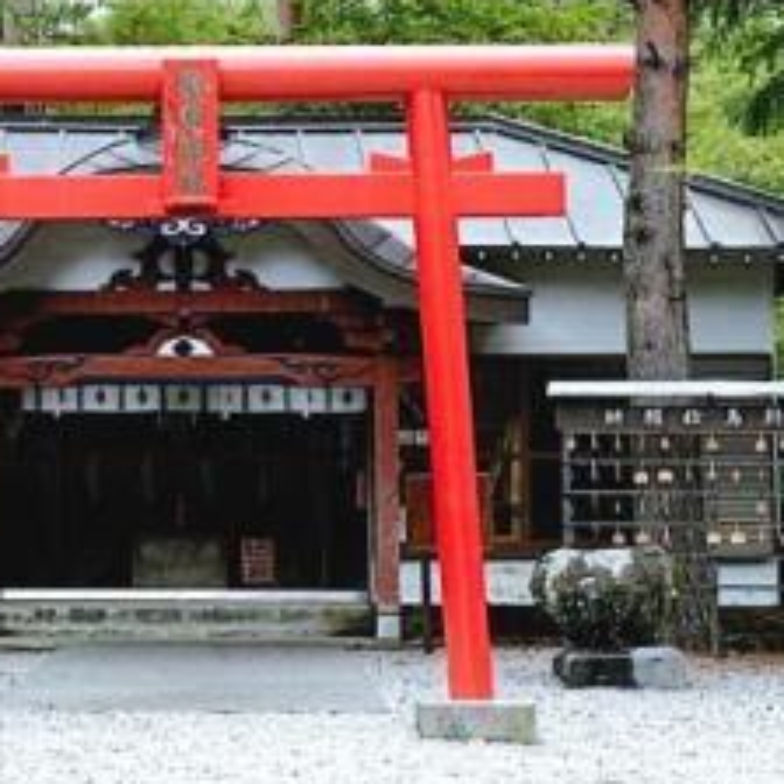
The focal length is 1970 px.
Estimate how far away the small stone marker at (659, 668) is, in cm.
1115.6
